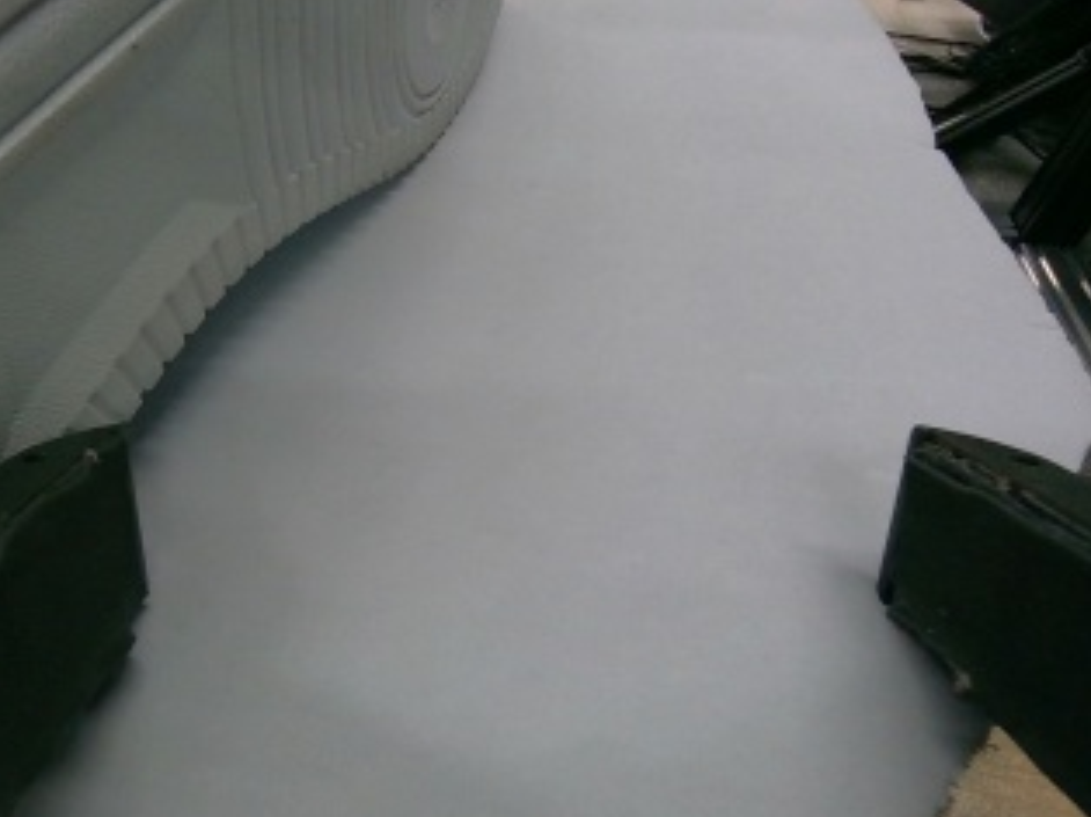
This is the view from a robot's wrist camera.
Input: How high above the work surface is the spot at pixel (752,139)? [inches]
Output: 0.0 in
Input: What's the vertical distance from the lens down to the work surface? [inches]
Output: 3.5 in
